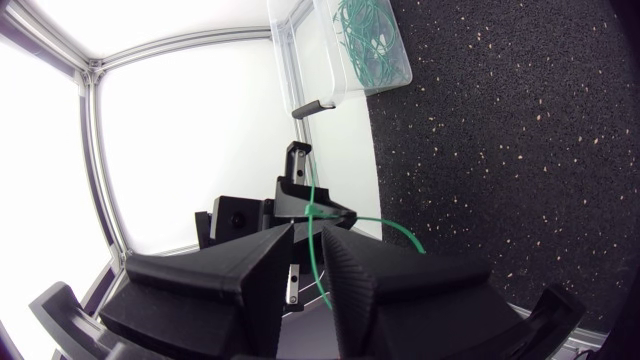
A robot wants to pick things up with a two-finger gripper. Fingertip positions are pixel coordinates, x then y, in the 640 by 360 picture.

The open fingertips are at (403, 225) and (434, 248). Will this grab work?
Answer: No

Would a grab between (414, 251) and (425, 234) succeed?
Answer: Yes

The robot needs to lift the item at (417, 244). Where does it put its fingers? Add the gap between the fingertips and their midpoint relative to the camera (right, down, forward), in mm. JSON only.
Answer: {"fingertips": [[396, 220], [425, 243]], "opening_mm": 89, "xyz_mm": [203, 128, 419]}

